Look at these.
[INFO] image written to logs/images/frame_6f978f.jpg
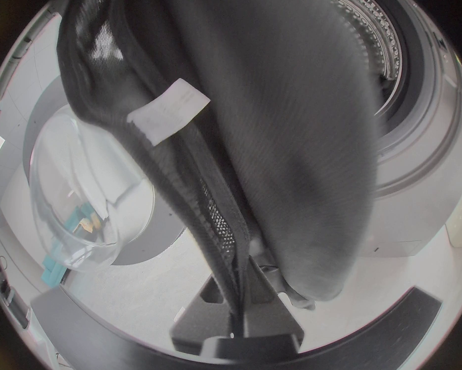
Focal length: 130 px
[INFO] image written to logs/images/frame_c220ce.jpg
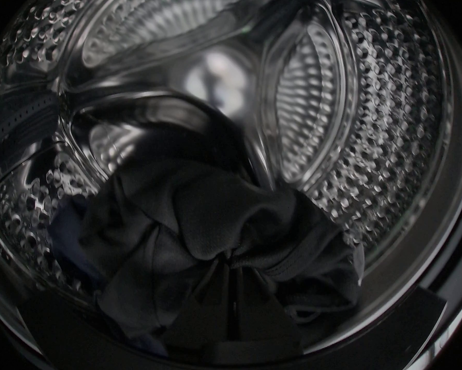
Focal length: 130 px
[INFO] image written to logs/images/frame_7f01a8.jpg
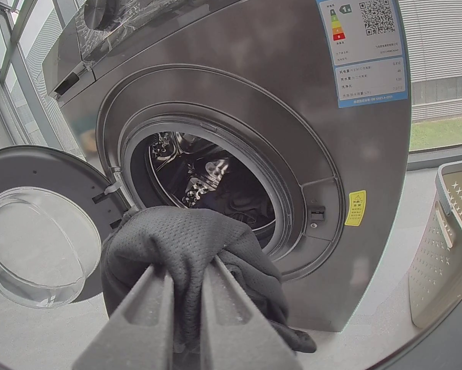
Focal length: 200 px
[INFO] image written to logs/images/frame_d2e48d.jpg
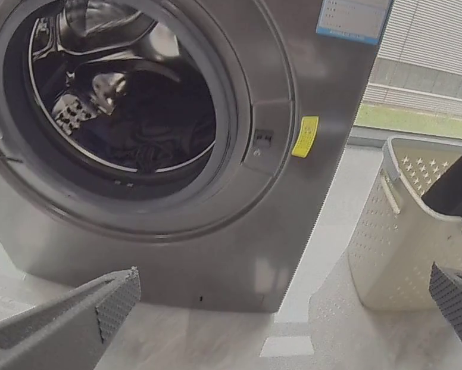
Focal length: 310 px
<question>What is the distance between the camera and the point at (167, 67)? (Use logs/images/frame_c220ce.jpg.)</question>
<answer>11.0cm.</answer>
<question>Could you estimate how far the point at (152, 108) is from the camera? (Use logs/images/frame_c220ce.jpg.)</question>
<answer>Roughly 13.7cm from the viewpoint.</answer>
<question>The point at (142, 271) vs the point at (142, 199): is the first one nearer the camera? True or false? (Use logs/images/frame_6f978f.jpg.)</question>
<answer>False</answer>
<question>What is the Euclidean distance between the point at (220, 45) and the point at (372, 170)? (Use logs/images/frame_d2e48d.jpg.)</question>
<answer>96.9cm</answer>
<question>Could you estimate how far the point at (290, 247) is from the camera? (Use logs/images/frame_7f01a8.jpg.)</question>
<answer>I'd estimate 31.5cm.</answer>
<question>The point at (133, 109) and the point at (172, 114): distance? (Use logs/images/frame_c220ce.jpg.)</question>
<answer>5.7cm or so.</answer>
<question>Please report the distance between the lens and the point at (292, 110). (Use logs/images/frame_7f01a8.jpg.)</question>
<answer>18.3cm from the camera.</answer>
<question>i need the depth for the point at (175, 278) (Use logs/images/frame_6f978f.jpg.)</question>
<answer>I'd say 45.3cm.</answer>
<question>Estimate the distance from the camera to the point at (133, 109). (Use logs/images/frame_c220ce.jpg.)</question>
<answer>That's 13.4cm.</answer>
